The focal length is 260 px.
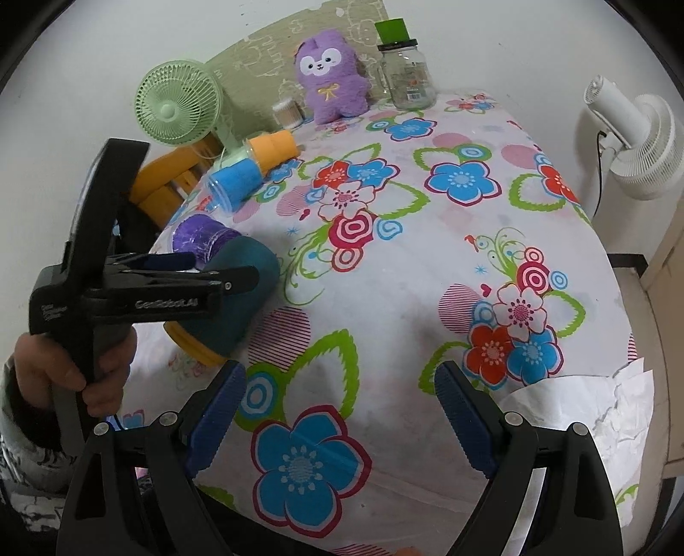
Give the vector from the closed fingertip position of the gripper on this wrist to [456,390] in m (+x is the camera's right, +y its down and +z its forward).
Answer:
(0.044, 0.001, -0.040)

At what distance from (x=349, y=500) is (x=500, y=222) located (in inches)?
9.36

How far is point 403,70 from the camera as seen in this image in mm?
324

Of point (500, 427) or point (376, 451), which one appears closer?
point (500, 427)

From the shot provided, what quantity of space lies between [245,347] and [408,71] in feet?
1.59

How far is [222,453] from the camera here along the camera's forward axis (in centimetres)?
16.3

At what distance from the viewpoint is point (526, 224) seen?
0.18m

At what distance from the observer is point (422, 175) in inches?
10.26

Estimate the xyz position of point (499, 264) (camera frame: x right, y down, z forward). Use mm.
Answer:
(120, -21, 172)

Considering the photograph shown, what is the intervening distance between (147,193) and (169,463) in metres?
1.12

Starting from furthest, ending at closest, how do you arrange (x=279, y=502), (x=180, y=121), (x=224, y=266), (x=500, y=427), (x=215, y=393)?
(x=180, y=121) > (x=224, y=266) > (x=279, y=502) > (x=215, y=393) > (x=500, y=427)

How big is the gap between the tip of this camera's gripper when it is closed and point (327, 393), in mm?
49

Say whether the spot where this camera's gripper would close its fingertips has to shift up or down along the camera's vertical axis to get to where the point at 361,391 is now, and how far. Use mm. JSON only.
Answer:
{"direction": "down", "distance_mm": 26}

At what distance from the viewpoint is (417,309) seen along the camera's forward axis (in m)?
0.18

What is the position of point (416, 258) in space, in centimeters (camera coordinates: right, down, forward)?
(6.1, -2.8, 20.3)

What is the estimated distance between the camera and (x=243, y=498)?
0.449 feet

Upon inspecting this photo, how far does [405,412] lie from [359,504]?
0.210 feet

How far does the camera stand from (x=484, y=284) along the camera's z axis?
16.8cm

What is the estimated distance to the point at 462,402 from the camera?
8.4 cm

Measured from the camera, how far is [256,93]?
0.51 metres

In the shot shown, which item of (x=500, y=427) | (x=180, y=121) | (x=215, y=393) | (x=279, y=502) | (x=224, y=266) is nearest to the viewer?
(x=500, y=427)

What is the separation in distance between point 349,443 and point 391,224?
18.5 cm

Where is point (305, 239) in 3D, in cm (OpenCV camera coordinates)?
(-3.6, -5.5, 26.6)

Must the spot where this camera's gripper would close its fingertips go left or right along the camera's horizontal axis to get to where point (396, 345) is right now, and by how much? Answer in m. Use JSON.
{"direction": "right", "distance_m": 0.036}

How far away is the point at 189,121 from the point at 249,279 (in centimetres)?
47.3

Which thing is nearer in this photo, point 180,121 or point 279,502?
point 279,502

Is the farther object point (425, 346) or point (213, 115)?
point (213, 115)
